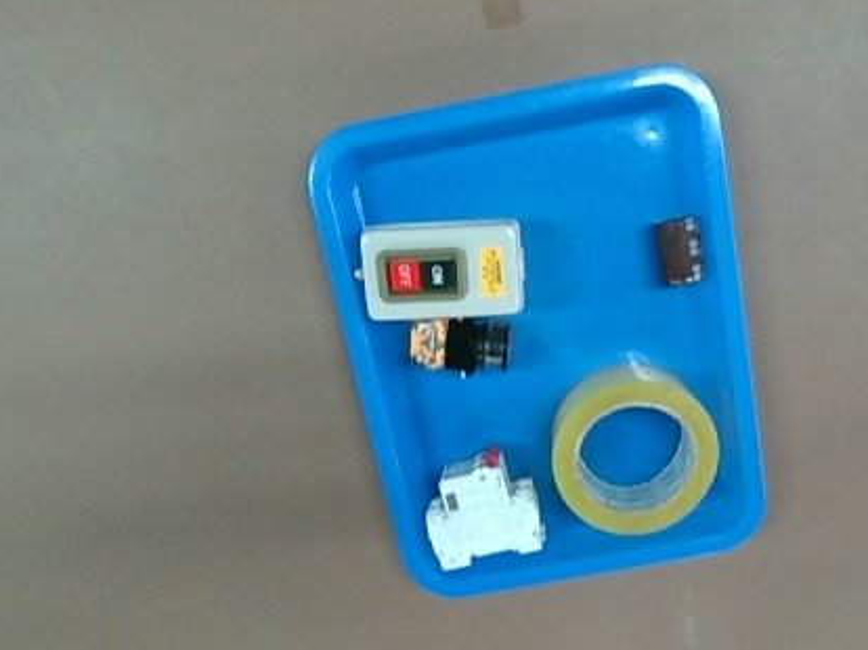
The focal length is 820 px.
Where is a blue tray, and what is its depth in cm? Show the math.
Pixel: (537, 128)
Edge pixels: (504, 98), (591, 572)
Span in pixels = √((591 − 504)² + (572 − 98)²) = 482 px
Physical span ≈ 32.9 cm
Depth = focal length × physical span / span in pixels = 820 × 32.9 / 482 = 56.0 cm
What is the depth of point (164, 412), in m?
0.58
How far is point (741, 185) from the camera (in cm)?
54.3
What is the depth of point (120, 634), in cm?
63.7
